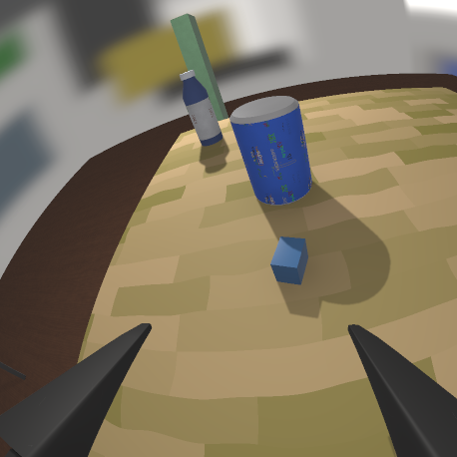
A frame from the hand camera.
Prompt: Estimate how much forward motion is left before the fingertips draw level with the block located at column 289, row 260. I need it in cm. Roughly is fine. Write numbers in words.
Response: Eight centimetres

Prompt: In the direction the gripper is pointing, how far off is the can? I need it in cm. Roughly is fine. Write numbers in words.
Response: Thirteen centimetres

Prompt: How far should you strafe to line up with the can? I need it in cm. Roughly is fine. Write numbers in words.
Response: Right two centimetres

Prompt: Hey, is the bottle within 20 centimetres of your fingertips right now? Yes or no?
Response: No

